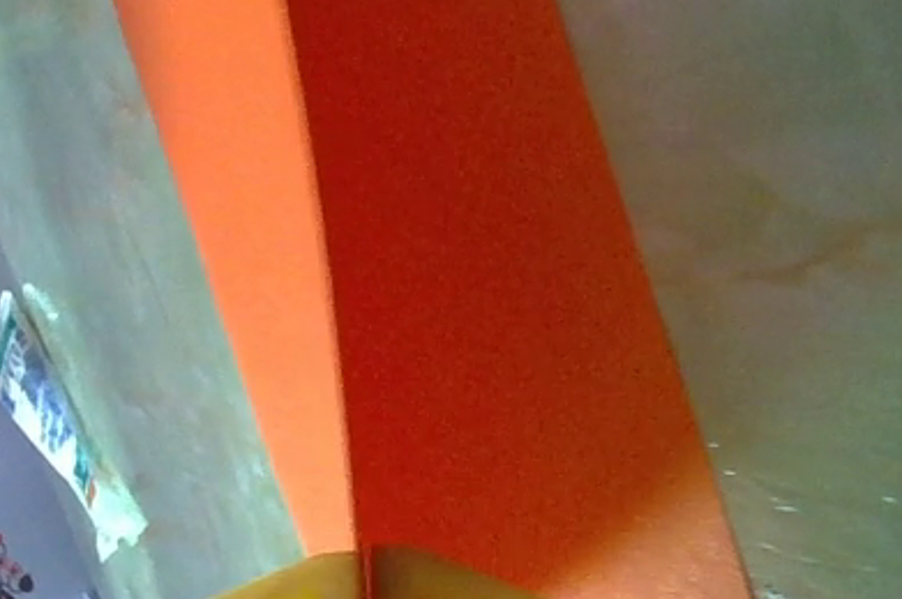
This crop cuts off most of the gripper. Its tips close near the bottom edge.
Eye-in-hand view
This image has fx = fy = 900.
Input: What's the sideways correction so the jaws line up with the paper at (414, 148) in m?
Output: Around 0.005 m right.
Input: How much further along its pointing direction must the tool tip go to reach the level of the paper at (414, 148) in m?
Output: The paper at (414, 148) is 0.016 m ahead.
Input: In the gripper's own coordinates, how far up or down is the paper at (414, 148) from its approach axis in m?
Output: It's 0.043 m up.
